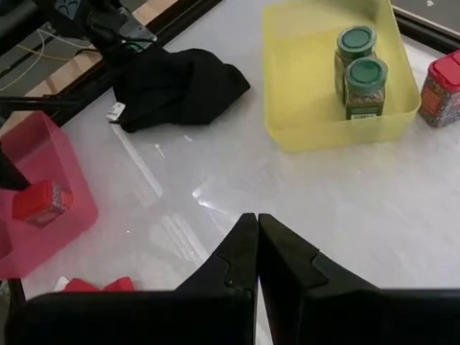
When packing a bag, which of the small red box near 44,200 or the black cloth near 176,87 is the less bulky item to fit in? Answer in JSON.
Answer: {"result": "the small red box"}
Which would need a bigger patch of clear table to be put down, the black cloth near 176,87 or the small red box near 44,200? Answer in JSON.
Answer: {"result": "the black cloth"}
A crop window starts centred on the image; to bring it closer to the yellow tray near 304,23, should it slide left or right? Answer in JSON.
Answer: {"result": "right"}
